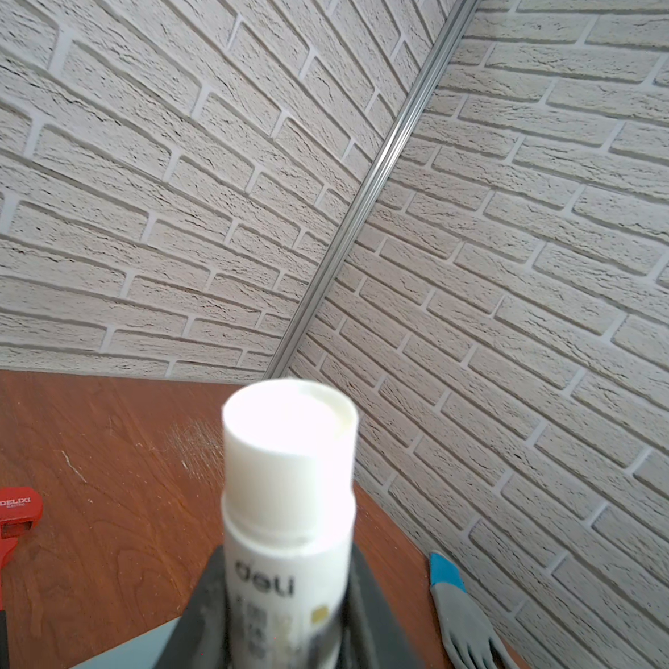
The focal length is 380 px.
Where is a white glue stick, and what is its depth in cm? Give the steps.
Position in the image: (291, 421)
Opposite edges: (224, 523), (353, 525)
Size in the image = √((353 − 224)² + (525 − 523)²) = 129 px
Physical size ≈ 2.3 cm
Depth = focal length × physical size / size in the image = 380 × 2.3 / 129 = 6.8 cm
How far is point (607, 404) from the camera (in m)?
0.566
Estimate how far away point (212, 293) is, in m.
0.742
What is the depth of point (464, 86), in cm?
75.2
